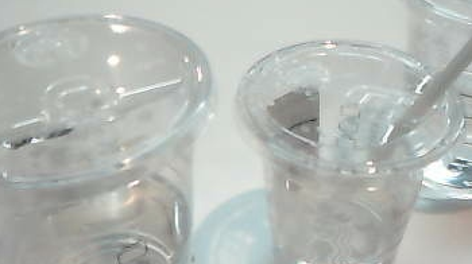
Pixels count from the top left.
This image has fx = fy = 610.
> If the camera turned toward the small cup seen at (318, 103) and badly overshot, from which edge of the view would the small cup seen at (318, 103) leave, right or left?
left
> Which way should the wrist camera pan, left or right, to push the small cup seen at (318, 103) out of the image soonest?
left
